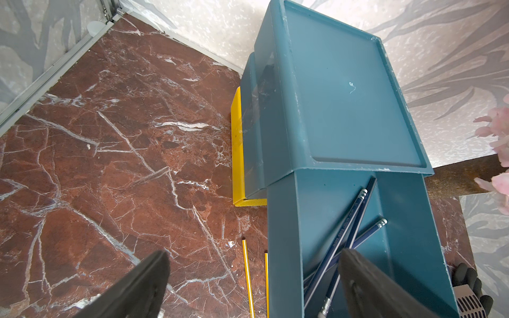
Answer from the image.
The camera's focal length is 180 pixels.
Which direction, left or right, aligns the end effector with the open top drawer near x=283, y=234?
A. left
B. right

B

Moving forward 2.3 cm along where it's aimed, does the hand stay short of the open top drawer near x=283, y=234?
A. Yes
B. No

A

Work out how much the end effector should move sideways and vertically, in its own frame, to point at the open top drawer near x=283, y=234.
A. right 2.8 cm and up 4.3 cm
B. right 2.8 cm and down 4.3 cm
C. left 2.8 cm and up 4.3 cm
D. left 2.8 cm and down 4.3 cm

B

